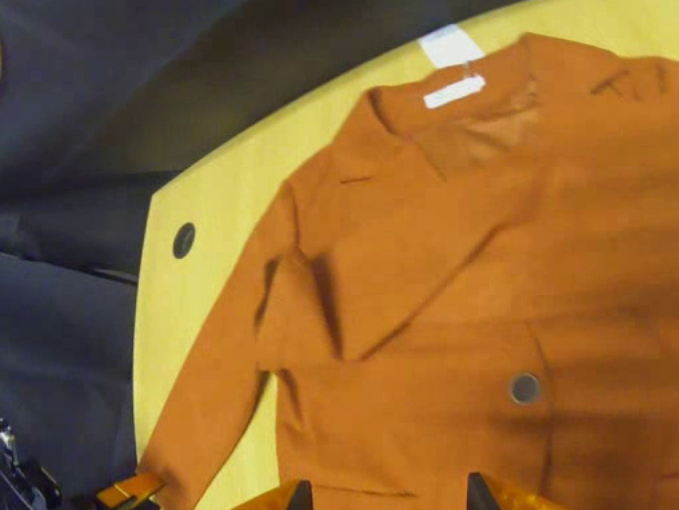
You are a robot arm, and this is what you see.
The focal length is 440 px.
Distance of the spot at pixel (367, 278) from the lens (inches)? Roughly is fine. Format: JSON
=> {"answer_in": 13}
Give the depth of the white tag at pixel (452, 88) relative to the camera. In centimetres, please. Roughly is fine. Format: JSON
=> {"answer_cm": 36}
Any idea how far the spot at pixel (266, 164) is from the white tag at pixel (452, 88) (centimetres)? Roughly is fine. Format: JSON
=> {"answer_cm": 25}
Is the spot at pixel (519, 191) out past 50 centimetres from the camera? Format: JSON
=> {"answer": false}
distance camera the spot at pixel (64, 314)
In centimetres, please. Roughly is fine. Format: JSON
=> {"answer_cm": 72}
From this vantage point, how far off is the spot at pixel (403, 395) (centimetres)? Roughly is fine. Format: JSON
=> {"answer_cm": 30}
